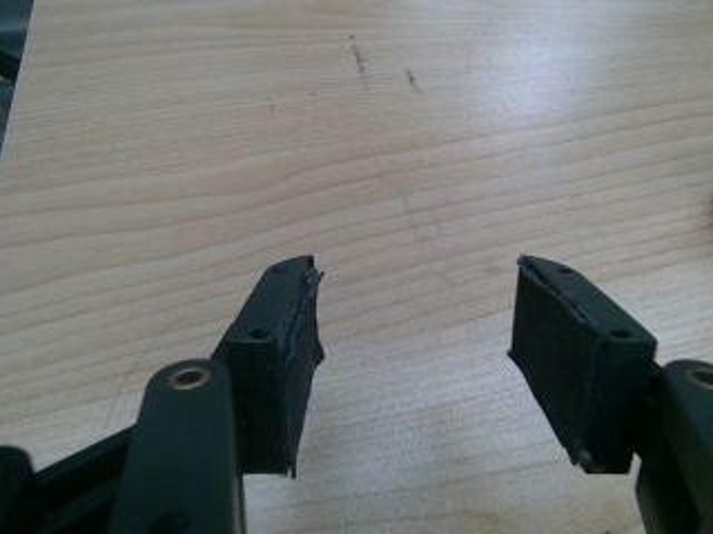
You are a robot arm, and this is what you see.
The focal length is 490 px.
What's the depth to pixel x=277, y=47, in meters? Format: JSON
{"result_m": 0.228}
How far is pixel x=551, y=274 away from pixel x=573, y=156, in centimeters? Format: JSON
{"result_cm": 12.3}
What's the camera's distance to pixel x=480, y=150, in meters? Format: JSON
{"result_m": 0.193}
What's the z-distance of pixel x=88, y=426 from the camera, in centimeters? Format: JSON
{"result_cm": 13.5}
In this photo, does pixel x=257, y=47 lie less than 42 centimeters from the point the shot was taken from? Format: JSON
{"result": true}
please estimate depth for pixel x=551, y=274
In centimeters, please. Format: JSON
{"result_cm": 8.9}
